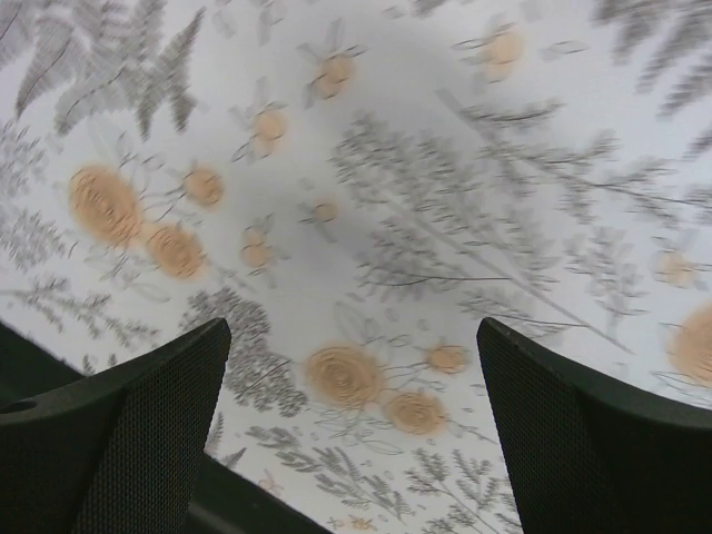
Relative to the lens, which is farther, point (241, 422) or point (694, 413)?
point (241, 422)

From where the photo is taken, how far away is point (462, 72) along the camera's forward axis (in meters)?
0.16

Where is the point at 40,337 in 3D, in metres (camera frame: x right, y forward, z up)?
(-0.191, 0.261, -0.040)

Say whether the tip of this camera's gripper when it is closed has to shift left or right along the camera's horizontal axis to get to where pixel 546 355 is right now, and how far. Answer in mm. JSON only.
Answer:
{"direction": "right", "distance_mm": 48}

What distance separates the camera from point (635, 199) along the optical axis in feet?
0.54

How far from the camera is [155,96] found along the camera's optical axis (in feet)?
0.61

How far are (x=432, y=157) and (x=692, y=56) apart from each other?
9.1cm

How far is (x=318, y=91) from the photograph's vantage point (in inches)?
6.81

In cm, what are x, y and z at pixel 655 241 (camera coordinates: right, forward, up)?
(11.7, 17.0, 1.2)

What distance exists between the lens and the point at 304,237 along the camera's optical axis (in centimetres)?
20.0

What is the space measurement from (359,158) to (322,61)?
0.129ft

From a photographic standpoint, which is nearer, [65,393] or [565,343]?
[65,393]

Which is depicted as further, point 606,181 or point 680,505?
point 606,181

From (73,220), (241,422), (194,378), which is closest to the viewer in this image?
(194,378)

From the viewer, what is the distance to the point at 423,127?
17.0cm

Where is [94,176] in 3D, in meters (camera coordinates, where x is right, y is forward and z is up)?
(-0.127, 0.209, 0.046)

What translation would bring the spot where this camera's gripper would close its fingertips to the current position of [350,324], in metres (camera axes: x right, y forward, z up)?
(-0.001, 0.064, -0.006)

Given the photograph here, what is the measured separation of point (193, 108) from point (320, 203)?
0.222 feet

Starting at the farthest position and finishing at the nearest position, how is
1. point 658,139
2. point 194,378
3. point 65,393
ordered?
point 658,139
point 194,378
point 65,393

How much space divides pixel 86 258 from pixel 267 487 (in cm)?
17.3

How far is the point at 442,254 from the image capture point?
0.19 metres

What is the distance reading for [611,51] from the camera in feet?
0.49

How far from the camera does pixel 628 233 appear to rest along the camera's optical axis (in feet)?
0.56

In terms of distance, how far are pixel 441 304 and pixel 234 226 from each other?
0.10 metres

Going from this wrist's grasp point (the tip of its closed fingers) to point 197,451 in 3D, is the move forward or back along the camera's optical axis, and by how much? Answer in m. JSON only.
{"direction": "back", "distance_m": 0.030}

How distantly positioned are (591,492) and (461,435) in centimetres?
15.7

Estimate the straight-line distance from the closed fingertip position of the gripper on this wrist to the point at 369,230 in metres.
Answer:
0.06
